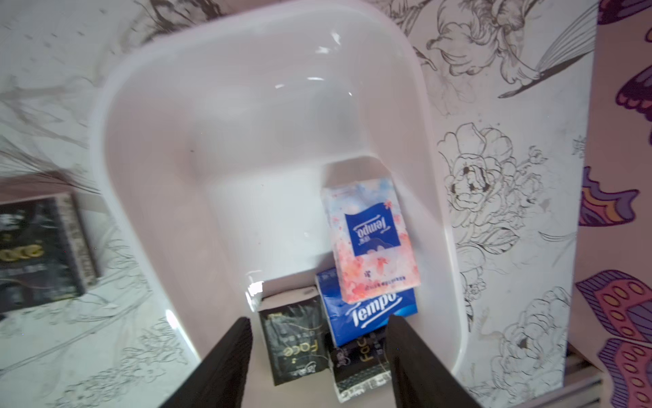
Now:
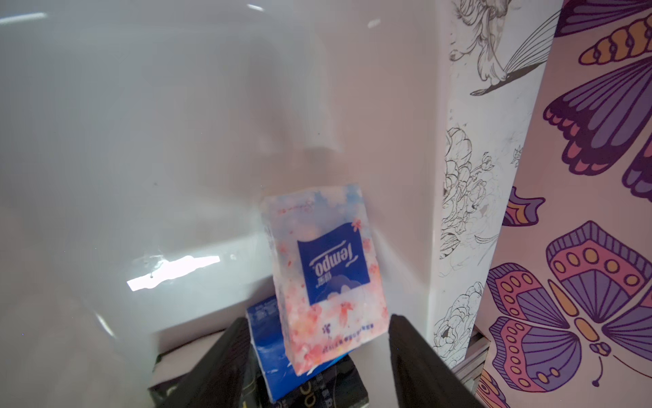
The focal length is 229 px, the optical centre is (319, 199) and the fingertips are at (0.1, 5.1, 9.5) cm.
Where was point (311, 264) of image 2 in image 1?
[355, 229]
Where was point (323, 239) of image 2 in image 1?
[363, 213]
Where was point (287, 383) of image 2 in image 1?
[346, 331]
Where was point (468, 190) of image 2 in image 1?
[518, 184]
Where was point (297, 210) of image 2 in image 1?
[344, 195]
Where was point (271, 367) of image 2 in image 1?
[333, 313]
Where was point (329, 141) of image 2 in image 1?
[367, 151]
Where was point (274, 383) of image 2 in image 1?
[336, 327]
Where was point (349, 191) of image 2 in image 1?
[382, 182]
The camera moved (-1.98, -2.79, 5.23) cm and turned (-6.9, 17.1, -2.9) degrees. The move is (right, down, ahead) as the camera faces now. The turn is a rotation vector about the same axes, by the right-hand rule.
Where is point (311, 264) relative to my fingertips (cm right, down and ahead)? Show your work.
Same point in image 1: (355, 229)
Lens distortion: small
Corrected for the turn = (355, 229) rotated by (6.9, -17.1, 2.9) degrees = (285, 201)
Disparity in y = 201 - 264 = -63 px
Pixels from centre = 201 - 199 = 2 px
Depth = (focal length · move down - pixels from centre · move ahead) / disparity = (229 · (-2.79) - 2 · 5.23) / (-63) = (-638.91 - 10.46) / (-63) = -649.37 / (-63) = 10.3 cm
Right of the camera ≈ -0.4 cm
Down from the camera ≈ 2.7 cm
From the fingertips = (right, down, depth) - fingertips = (-0.4, 2.7, 10.3) - (0.1, 5.1, 9.5) = (-0.5, -2.4, 0.8) cm
Would the fingertips close on that exact spot? no
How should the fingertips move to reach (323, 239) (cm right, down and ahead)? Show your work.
Same point in image 1: (363, 213)
Lens distortion: small
Corrected for the turn = (363, 213) rotated by (6.9, -17.1, 2.9) degrees = (294, 186)
Disparity in y = 186 - 239 = -53 px
Pixels from centre = 186 - 199 = -13 px
Depth = (focal length · move down - pixels from centre · move ahead) / disparity = (229 · (-2.79) - (-13) · 5.23) / (-53) = (-638.91 - (-67.99)) / (-53) = -570.92 / (-53) = 10.8 cm
Right of the camera ≈ 0.2 cm
Down from the camera ≈ 1.7 cm
From the fingertips = (right, down, depth) - fingertips = (0.2, 1.7, 10.8) - (0.1, 5.1, 9.5) = (0.1, -3.4, 1.3) cm
Would the fingertips close on that exact spot? no
